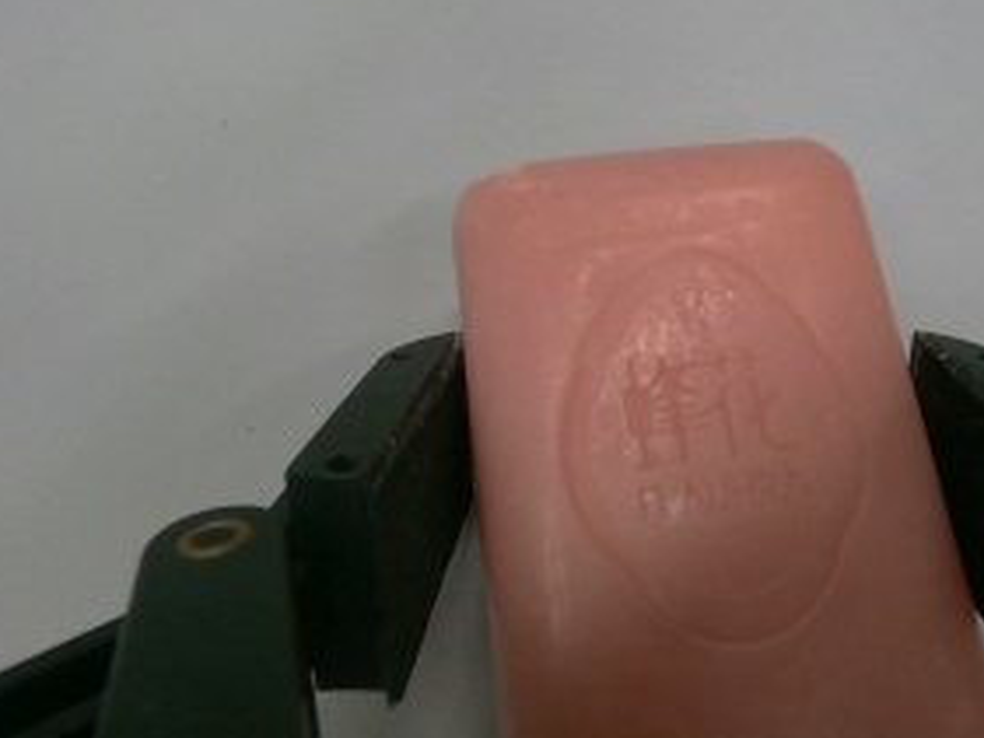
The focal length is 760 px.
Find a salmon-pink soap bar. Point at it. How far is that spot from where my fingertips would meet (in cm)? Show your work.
Where the fingertips would meet: at (670, 393), depth: about 11.4 cm
Salmon-pink soap bar: at (737, 624), depth: about 7.5 cm
Ahead = object depth - fingertip depth = 7.5 - 11.4 = -3.9 cm
Right of the fingertips: about 0.3 cm
Down from the fingertips: about 2.0 cm
Total distance = sqrt(ahead^2 + right^2 + down^2) = sqrt((-3.9)^2 + 0.3^2 + 2.0^2) = 4.4 cm
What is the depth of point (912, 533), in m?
0.080
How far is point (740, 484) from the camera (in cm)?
7.9
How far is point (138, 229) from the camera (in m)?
0.117
